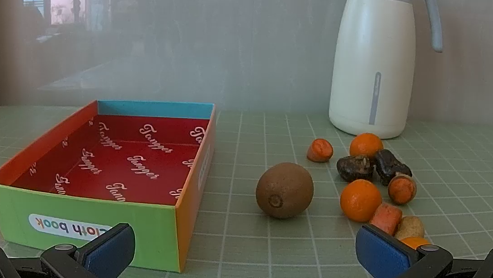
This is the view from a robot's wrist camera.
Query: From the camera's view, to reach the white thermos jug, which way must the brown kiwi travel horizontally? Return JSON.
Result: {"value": "right"}
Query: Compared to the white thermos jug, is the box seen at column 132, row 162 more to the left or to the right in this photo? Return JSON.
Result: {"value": "left"}
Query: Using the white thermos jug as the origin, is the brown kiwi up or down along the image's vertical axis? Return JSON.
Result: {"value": "down"}
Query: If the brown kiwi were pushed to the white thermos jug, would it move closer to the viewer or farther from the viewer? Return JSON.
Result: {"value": "farther"}
